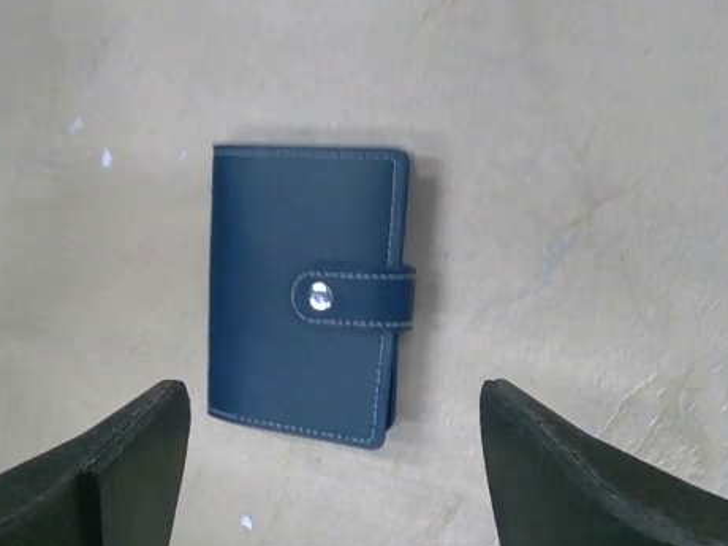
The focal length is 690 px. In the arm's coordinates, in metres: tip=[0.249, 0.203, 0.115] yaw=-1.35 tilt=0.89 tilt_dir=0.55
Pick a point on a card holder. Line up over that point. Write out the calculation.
Card holder: at (310, 276)
Where the gripper would land: (445, 344)
Offset right in the image ≈ -0.041 m
Offset up in the image ≈ 0.024 m
Image right, in the arm's axes = (cos(yaw), sin(yaw)) = (cos(-1.35), sin(-1.35)) = (0.219, -0.976)
Image up, in the arm's axes = (-sin(yaw), cos(yaw)) = (0.976, 0.219)
Move = offset right * image right + offset up * image up = -0.041 * (0.219, -0.976) + 0.024 * (0.976, 0.219) = (0.014, 0.045) m
Goal = tip + move = (0.249, 0.203) + (0.014, 0.045) = (0.263, 0.248) m
Distance to move = sqrt(0.014^2 + 0.045^2) = 0.047 m
Lined up to begin with (within 0.02 m)? 0.047 >= 0.02, so no
